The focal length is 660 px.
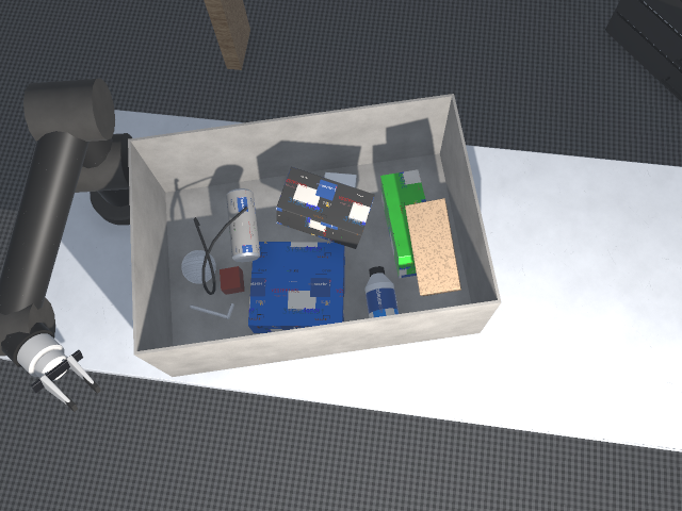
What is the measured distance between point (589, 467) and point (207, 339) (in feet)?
4.461

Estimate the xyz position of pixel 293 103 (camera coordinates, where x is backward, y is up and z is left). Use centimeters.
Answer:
(-251.0, 58.0, 18.1)

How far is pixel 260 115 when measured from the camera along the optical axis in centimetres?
249.9

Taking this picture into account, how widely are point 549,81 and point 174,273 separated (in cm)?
176.6

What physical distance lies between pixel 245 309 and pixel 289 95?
1.419m

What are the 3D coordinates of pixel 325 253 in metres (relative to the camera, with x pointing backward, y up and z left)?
(-1.266, 0.003, 0.030)

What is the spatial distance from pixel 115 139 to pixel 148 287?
0.287 meters

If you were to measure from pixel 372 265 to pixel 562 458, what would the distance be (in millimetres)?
1127

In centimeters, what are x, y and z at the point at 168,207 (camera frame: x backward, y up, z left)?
(-138.6, 10.2, 36.3)

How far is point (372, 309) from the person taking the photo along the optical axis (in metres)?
1.244

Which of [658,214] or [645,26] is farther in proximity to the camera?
[645,26]

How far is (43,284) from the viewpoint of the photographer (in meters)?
1.183

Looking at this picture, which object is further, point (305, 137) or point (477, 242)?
point (305, 137)

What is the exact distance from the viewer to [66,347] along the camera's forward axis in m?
1.295

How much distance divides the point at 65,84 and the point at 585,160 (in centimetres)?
102.3

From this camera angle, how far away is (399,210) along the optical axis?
3.939 feet

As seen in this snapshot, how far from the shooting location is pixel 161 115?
146.6 centimetres

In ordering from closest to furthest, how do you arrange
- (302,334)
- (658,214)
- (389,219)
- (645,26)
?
(302,334)
(389,219)
(658,214)
(645,26)

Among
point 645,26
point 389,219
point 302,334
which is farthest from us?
point 645,26

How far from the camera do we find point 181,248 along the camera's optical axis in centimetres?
135.3

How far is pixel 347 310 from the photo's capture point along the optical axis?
129.4 cm

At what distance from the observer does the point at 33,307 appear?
1180mm
